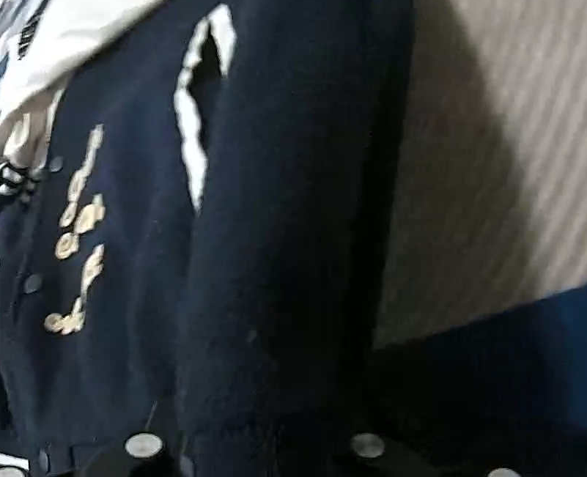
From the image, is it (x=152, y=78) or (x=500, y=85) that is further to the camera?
(x=152, y=78)

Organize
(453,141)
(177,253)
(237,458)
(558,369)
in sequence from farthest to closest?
1. (177,253)
2. (453,141)
3. (558,369)
4. (237,458)

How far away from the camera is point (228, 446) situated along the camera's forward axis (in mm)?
69

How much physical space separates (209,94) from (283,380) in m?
0.145

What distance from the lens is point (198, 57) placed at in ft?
0.665

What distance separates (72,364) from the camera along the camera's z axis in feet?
0.682

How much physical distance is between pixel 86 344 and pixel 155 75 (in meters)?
0.147

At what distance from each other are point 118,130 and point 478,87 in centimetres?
19.4

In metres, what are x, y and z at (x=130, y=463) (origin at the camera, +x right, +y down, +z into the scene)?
(-0.030, 0.043, 0.073)

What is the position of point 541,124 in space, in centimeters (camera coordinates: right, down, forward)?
(6.7, -3.0, 10.5)

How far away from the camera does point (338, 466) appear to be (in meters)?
0.081

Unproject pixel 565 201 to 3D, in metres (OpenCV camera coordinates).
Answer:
(0.068, -0.010, 0.098)

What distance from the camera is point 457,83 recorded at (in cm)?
12.2

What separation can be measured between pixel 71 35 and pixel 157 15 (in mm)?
105

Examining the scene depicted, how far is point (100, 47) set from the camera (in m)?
0.298

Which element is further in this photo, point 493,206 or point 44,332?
point 44,332

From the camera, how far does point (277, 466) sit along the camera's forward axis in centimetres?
6.7

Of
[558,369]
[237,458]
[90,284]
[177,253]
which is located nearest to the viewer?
[237,458]

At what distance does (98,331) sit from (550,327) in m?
0.182

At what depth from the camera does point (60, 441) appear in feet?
0.648

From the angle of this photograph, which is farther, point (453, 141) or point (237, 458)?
point (453, 141)

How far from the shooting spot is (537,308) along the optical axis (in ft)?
0.340

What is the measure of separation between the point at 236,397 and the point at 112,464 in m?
0.029
